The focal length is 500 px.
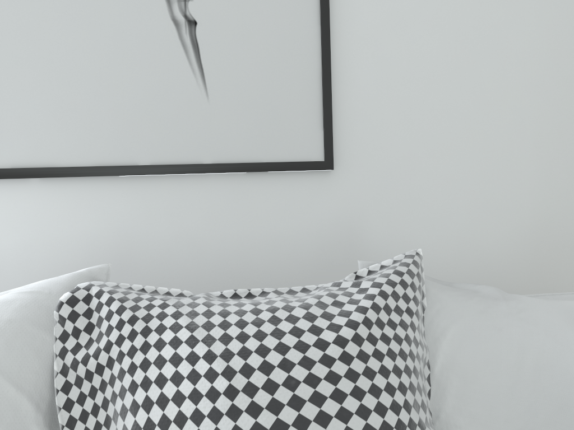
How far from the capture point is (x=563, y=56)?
1243 millimetres

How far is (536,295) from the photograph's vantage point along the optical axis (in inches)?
39.9

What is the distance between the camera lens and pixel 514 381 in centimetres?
68

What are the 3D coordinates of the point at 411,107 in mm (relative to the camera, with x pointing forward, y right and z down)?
(1145, 286, -247)

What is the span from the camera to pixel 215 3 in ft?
3.32

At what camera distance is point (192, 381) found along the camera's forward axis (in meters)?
0.57

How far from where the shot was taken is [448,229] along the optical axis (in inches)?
46.8

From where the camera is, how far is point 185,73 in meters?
1.01

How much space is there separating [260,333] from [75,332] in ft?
0.78

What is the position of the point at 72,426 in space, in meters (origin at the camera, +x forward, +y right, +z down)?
(0.60, -0.26, 0.25)

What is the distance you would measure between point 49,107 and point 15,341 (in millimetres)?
513

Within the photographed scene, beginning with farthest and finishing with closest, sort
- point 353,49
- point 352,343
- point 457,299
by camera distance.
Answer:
point 353,49, point 457,299, point 352,343

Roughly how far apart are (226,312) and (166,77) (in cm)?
56

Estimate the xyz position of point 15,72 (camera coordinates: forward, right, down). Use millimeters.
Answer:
(928, -506, -266)

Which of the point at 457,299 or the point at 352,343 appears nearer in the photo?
the point at 352,343

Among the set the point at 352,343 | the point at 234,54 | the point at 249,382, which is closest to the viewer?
the point at 249,382

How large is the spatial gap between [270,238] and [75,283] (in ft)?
1.52

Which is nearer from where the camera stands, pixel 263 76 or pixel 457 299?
pixel 457 299

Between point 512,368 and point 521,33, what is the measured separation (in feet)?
2.87

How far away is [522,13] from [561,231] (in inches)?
21.7

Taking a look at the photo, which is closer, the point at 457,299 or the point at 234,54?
the point at 457,299

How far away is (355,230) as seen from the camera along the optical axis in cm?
113

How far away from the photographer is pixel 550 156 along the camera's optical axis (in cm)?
125
